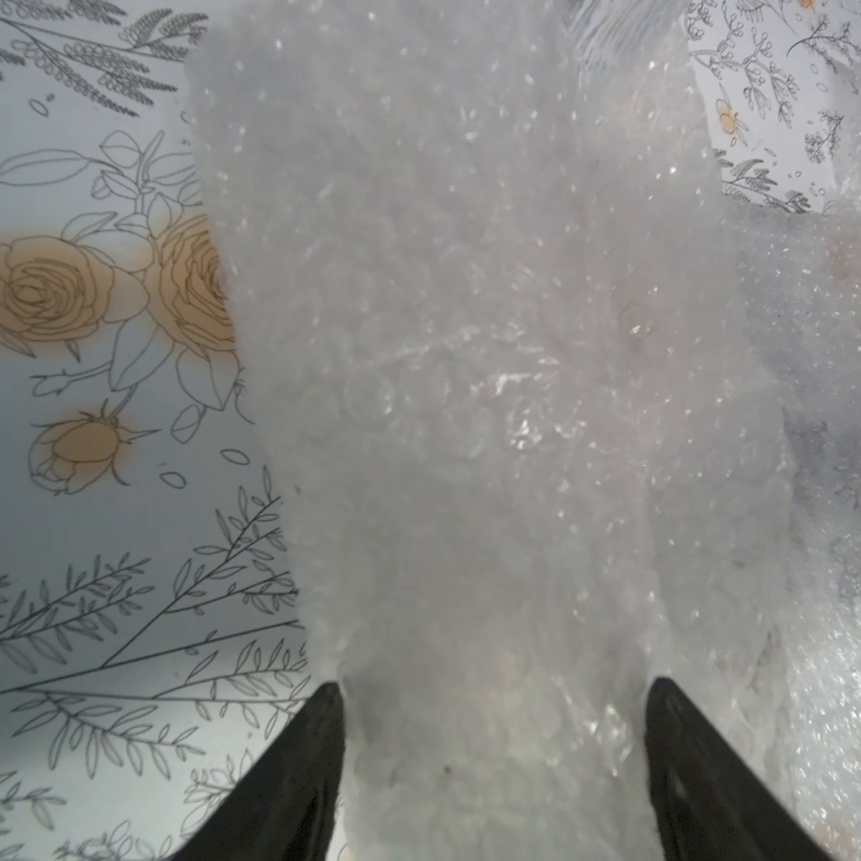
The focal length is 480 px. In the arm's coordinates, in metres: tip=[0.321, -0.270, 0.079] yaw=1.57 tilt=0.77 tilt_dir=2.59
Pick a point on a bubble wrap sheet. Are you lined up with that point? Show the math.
Bubble wrap sheet: at (857, 464)
Where the gripper would land if lowered vertically: (399, 635)
Gap right in the picture ≈ 0.238 m
Gap up in the picture ≈ 0.057 m
Picture right, in the arm's axes = (cos(yaw), sin(yaw)) = (cos(1.57), sin(1.57)) = (0.001, 1.000)
Picture up, in the arm's axes = (-sin(yaw), cos(yaw)) = (-1.000, 0.001)
Move = gap right * picture right + gap up * picture up = 0.238 * (0.001, 1.000) + 0.057 * (-1.000, 0.001) = (-0.057, 0.238) m
Goal = tip + move = (0.321, -0.270) + (-0.057, 0.238) = (0.264, -0.032) m
Distance to move = sqrt((-0.057)^2 + 0.238^2) = 0.245 m
Lined up (within 0.02 m)? 0.245 >= 0.02, so no
